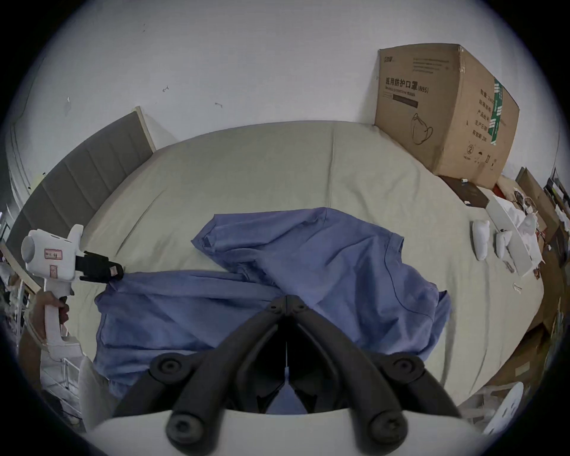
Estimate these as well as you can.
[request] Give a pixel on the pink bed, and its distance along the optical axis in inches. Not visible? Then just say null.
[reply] null
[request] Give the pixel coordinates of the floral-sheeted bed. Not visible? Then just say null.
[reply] null
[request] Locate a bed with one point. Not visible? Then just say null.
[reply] [350, 184]
